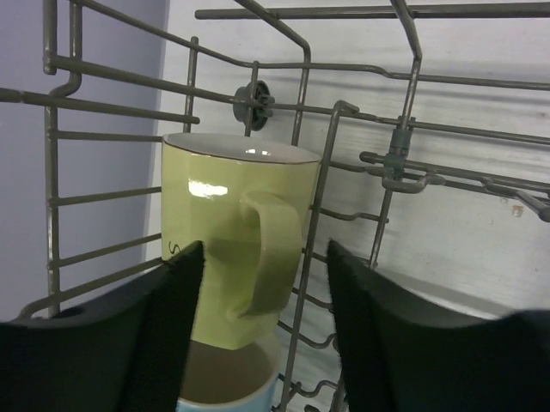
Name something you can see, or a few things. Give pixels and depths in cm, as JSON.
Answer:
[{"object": "pale yellow-green mug", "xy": [219, 233], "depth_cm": 15.1}]

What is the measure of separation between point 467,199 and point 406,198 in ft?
0.117

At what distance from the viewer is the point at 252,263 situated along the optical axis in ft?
0.515

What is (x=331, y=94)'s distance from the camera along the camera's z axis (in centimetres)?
24.3

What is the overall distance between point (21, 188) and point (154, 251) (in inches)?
5.38

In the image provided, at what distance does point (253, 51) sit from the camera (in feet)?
0.881

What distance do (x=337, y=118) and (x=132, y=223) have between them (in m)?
0.281

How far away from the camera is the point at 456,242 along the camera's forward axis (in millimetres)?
211

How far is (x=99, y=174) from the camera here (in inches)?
12.78

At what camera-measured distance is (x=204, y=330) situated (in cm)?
16.9

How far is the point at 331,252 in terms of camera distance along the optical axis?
5.16 inches

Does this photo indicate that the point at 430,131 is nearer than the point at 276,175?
No

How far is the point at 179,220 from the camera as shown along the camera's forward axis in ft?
0.515

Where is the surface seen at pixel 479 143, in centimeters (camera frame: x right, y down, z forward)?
(11.9, -3.9, 19.8)

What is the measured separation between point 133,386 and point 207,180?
0.087m

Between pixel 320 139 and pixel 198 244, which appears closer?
pixel 198 244

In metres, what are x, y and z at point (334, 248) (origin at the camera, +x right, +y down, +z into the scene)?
(0.021, 0.015, 0.130)

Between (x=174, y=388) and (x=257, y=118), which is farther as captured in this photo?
(x=257, y=118)
